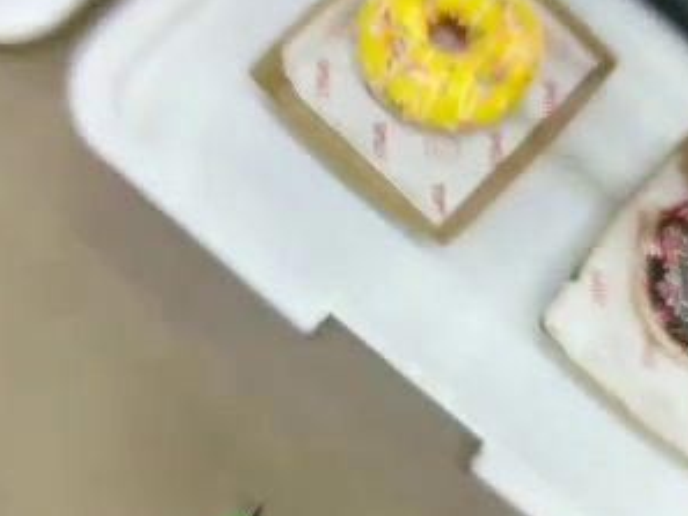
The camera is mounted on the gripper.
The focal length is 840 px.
Please report the distance between the lens and the yellow donut located at [448, 38]. I need it in centimetres. Answer: 40.7
Checking: how far is the spot at pixel [15, 188] from my camera right now? I need it in centimetres. Answer: 41.5
So how far is the spot at pixel [98, 299] from the yellow donut located at [448, 38]? I need it in centimetres. Answer: 21.6
Could you estimate how far the spot at pixel [654, 216] is from the camera? I need it in centimetres. Answer: 40.9
